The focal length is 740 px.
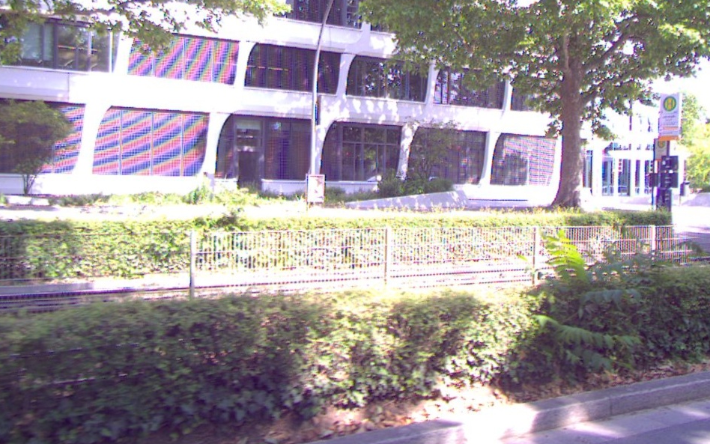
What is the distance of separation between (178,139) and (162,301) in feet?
89.5

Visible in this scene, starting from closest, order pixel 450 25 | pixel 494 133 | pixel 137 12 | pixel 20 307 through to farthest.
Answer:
pixel 20 307 → pixel 137 12 → pixel 450 25 → pixel 494 133

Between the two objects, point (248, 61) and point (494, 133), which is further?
point (494, 133)

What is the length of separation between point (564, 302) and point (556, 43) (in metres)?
29.4

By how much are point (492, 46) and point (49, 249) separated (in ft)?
89.1

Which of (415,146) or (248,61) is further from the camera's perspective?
(248,61)

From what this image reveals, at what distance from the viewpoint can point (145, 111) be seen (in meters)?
34.1

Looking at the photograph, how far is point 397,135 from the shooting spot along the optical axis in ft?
136

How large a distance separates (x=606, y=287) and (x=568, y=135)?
27948 mm

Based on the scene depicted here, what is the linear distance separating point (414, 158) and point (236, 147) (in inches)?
350

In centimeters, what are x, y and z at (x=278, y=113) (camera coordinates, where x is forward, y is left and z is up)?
(3767, 393, 538)

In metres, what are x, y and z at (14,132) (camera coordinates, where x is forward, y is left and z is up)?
(26.65, 12.46, 3.17)

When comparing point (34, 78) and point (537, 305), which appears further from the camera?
point (34, 78)

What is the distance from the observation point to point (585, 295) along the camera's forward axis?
5647mm

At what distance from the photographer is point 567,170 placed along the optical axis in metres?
32.2

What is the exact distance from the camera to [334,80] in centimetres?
3893

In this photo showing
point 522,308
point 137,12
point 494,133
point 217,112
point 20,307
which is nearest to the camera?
point 522,308

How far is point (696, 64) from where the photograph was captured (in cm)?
2715

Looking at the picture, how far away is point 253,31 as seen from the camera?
36.2 m

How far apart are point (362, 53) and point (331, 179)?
7.89m

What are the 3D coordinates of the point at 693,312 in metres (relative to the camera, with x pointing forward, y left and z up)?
(6.52, -2.94, -0.75)

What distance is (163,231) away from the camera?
434 inches

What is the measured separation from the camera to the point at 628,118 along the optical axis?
78810mm
